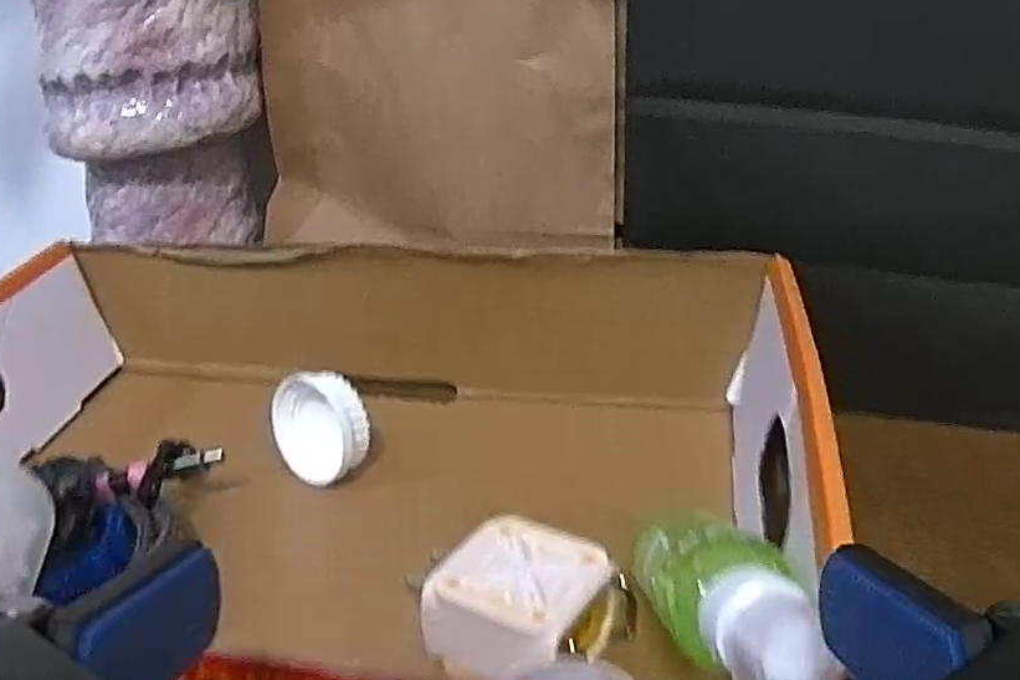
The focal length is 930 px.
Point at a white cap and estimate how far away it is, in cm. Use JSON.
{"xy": [323, 427], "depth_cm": 34.2}
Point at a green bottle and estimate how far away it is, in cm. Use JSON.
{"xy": [708, 586], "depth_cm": 20.0}
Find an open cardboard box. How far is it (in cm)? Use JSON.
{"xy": [423, 331], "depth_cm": 39.7}
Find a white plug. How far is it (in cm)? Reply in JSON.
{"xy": [516, 598], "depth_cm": 23.9}
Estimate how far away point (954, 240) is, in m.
0.344
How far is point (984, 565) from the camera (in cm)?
28.7
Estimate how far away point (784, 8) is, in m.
0.334
